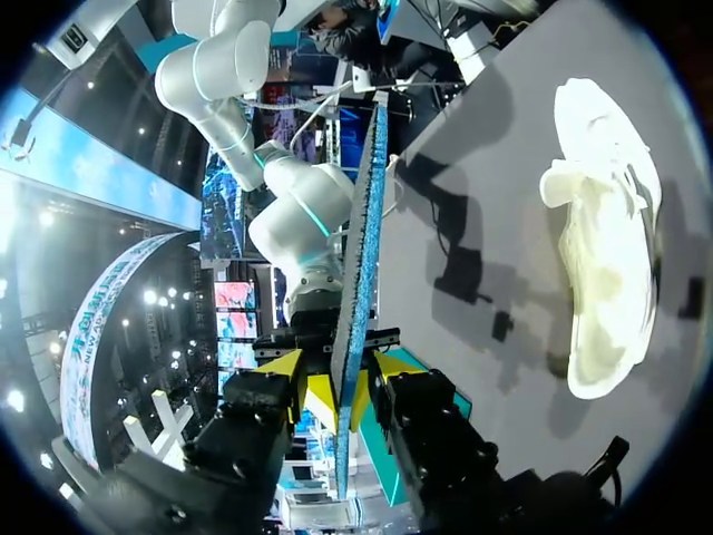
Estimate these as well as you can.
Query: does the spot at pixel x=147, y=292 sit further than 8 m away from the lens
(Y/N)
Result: N
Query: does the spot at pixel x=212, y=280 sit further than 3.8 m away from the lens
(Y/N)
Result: Y
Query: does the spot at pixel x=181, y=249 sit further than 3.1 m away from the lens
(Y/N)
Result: Y
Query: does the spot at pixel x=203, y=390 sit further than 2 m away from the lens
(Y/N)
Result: Y
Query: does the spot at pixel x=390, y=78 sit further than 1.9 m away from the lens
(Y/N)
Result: N
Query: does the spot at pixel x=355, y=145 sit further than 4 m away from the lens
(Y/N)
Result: N
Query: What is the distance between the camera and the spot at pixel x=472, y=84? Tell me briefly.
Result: Looks like 0.29 m.
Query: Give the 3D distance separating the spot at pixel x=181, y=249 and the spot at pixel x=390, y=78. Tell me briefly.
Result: Approximately 6.01 m.
